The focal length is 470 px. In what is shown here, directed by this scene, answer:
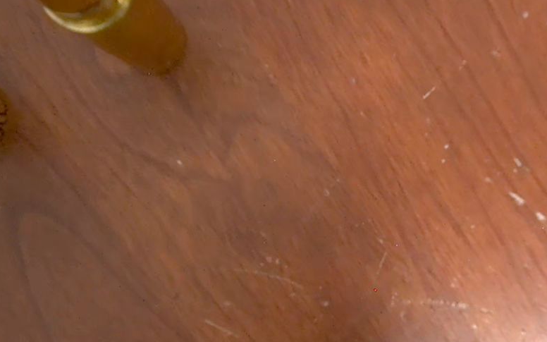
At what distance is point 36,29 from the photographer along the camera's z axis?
0.149 metres

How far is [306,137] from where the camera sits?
0.135 meters

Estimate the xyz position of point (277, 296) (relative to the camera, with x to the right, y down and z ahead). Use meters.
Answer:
(0.002, 0.034, 0.133)

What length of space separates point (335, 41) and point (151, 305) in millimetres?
86

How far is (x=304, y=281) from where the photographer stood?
0.434 ft

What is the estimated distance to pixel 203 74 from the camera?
0.462ft

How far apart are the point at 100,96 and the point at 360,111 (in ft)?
0.236

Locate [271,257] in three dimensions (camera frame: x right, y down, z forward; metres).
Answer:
(0.000, 0.023, 0.134)

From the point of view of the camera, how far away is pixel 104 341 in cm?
14.1

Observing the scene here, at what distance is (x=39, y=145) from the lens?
0.483ft

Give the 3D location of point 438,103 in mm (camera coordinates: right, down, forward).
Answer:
(47, -18, 130)

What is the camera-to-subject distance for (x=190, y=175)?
0.140 m

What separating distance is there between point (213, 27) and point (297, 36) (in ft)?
0.076

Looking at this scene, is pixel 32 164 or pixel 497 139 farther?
pixel 32 164

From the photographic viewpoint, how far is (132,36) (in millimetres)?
118

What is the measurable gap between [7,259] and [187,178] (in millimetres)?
55

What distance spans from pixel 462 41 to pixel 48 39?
0.374 ft

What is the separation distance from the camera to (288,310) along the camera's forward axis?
0.435ft

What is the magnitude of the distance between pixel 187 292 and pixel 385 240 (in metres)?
0.058
